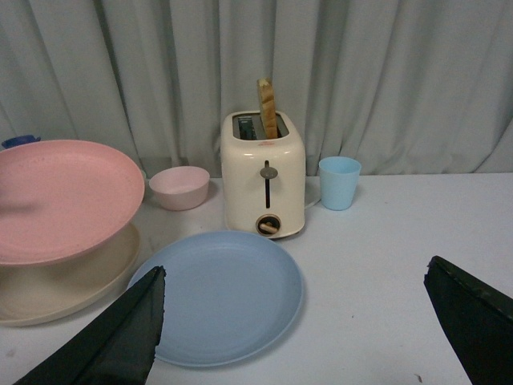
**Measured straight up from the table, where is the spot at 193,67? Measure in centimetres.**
It's 24.8cm up.

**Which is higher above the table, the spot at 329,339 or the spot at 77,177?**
It's the spot at 77,177.

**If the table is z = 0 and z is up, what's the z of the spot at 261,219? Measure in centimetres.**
Its height is 5.4cm.

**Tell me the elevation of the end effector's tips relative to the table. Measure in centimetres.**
The drop is 26.5cm.

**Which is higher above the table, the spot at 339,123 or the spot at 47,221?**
It's the spot at 339,123.

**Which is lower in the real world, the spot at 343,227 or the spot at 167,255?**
The spot at 343,227 is lower.

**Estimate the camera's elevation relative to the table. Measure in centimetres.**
It's 33.5cm up.

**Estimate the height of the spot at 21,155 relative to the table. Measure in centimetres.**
Its height is 17.0cm.

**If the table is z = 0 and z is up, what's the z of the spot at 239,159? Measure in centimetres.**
Its height is 14.9cm.

